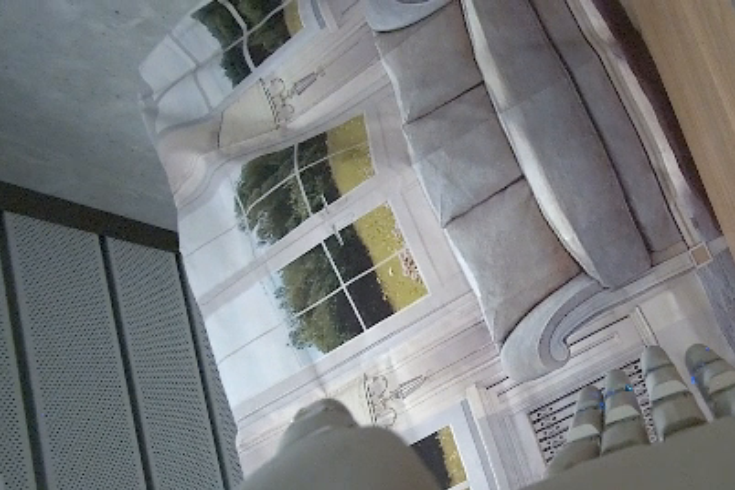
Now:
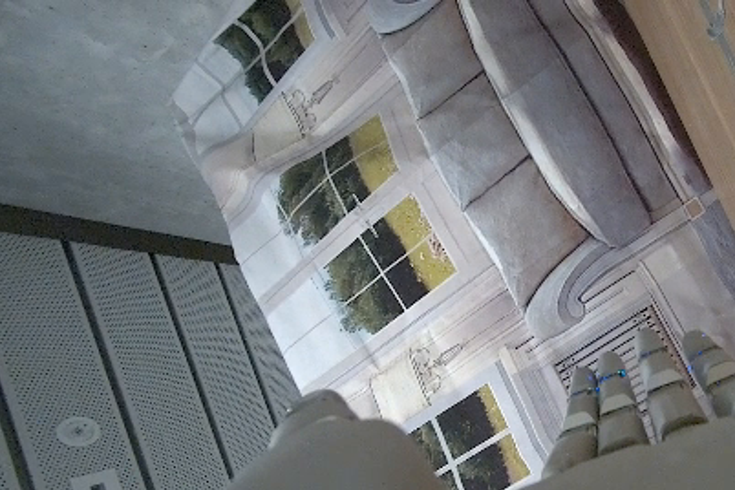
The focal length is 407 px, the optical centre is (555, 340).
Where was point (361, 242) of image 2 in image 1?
[323, 248]
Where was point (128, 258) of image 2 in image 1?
[70, 236]
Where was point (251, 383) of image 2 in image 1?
[195, 389]
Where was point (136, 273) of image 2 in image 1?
[74, 252]
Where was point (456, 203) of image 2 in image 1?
[436, 218]
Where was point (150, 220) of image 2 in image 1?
[107, 200]
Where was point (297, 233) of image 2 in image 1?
[252, 230]
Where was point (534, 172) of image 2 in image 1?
[527, 195]
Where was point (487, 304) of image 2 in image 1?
[459, 334]
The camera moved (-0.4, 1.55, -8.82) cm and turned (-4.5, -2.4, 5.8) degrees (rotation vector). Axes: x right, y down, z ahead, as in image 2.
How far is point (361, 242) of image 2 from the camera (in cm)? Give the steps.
Match in image 1: (323, 248)
Lens distortion: small, but non-square pixels can throw off triangulation
Depth ~ 76.8 cm
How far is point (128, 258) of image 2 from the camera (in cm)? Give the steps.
Match in image 1: (70, 236)
Lens distortion: small, but non-square pixels can throw off triangulation
Depth ~ 135.7 cm
